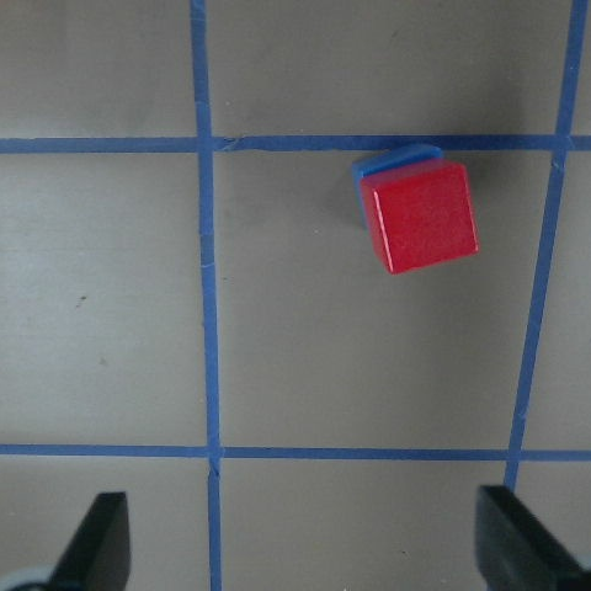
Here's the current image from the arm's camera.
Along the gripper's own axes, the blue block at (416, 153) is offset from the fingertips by three inches right, five inches up and eight inches forward.
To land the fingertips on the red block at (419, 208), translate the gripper three inches right, three inches up and six inches forward.
